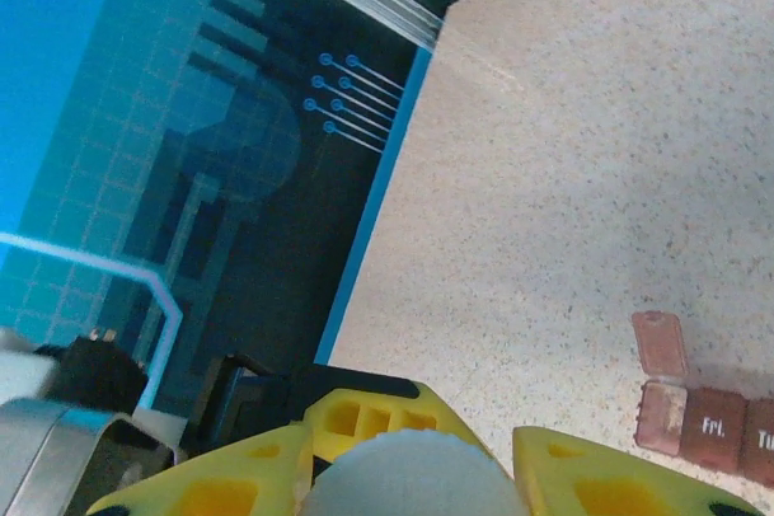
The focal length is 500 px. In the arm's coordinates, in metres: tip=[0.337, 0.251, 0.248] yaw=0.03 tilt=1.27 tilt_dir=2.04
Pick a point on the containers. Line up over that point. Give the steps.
Containers: pixel (718, 427)
Going straight down, the gripper lands at: (415, 451)
Offset right in the picture ~ -0.037 m, ignoring height (the point only appears right of the landing spot because of the viewpoint)
Offset up in the picture ~ 0.046 m
Picture right, in the arm's axes = (cos(yaw), sin(yaw)) = (cos(0.03), sin(0.03)) = (1.000, 0.030)
Picture up, in the arm's axes = (-sin(yaw), cos(yaw)) = (-0.030, 1.000)
Move = offset right * picture right + offset up * picture up = -0.037 * (1.000, 0.030) + 0.046 * (-0.030, 1.000) = (-0.038, 0.045) m
Target = tip + move = (0.337, 0.251) + (-0.038, 0.045) = (0.299, 0.296) m
Distance to move = sqrt((-0.038)**2 + 0.045**2) = 0.059 m
Lined up to begin with (within 0.02 m)? 0.059 >= 0.02, so no
